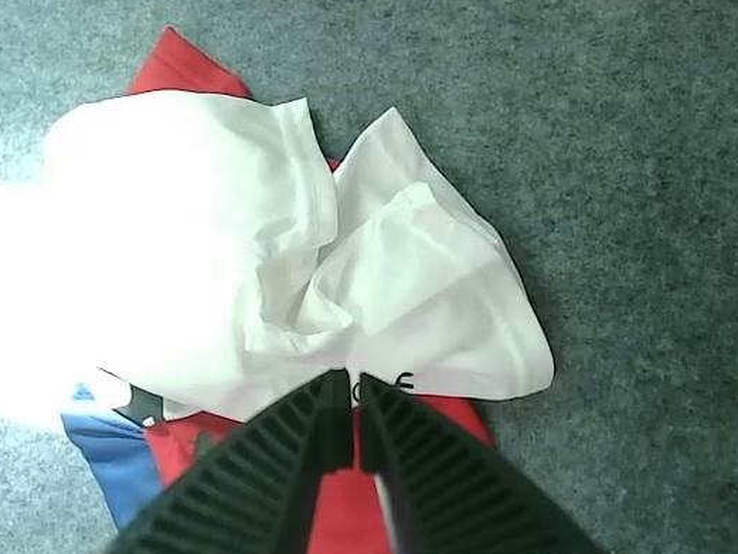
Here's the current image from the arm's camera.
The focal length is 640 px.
How far from the camera would you say the crumpled white shirt near (278, 268) is?
A. 15.1 cm
B. 87.5 cm
C. 27.1 cm
D. 48.7 cm
C.
How far from the camera would you say the point at (599, 330) is?
A. 19.7 cm
B. 12.8 cm
C. 30.2 cm
D. 46.3 cm
C.
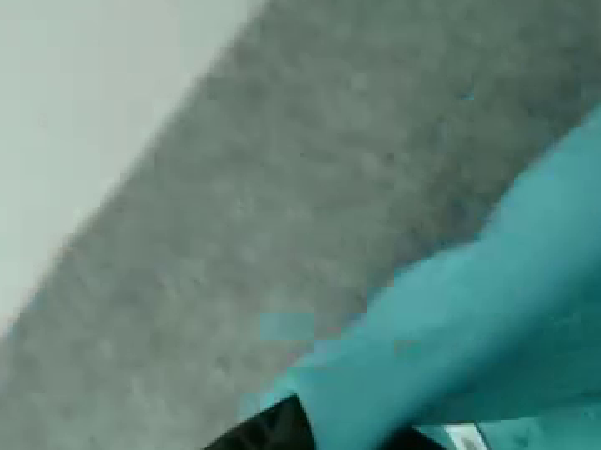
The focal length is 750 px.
How far from the camera would you say the point at (109, 440) is?
A. 37.5 cm
B. 25.9 cm
C. 17.9 cm
A.
How far from the camera would you say the point at (146, 209) is?
A. 27.7 cm
B. 79.2 cm
C. 55.8 cm
D. 39.3 cm
D.
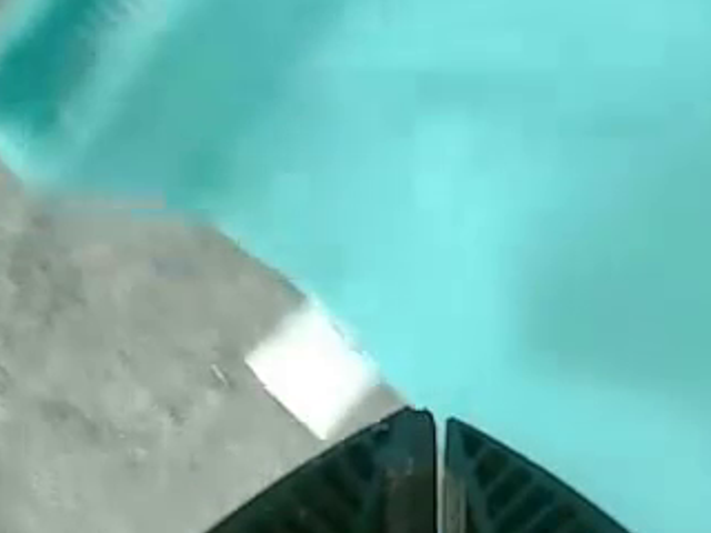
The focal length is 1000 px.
How far from the camera would you say the point at (481, 391) is?
A. 8.1 cm
B. 16.6 cm
B.
How far from the camera would you say the teal shirt near (709, 81) is?
A. 13.7 cm
B. 19.9 cm
A.
